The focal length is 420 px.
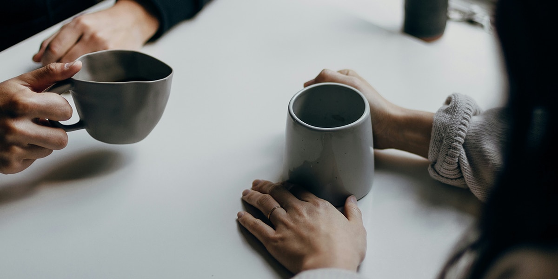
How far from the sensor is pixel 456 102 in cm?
53

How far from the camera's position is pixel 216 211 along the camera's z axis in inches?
19.0

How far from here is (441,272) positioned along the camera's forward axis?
34 centimetres

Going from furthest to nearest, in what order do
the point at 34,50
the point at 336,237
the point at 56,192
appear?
1. the point at 34,50
2. the point at 56,192
3. the point at 336,237

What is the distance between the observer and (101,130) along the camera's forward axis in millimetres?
506

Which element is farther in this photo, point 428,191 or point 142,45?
point 142,45

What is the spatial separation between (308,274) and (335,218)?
3.3 inches

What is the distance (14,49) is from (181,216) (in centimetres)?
50

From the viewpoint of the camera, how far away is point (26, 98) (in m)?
0.47

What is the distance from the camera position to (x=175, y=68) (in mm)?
729

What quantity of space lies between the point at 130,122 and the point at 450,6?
0.90m

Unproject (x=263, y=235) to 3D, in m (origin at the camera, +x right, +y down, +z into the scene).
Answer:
(-0.02, 0.10, 0.44)

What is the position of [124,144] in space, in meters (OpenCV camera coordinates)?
(-0.21, 0.01, 0.56)

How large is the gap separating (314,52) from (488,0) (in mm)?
407

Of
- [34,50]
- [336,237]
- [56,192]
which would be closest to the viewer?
[336,237]

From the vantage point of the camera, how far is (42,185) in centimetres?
51

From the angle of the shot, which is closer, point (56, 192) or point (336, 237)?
point (336, 237)

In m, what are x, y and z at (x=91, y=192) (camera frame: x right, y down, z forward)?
(-0.22, 0.06, 0.50)

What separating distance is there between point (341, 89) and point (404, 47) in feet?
1.21

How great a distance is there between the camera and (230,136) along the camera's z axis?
59 cm

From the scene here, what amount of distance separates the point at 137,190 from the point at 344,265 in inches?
10.4

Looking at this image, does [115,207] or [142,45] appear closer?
[115,207]

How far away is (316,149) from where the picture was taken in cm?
43
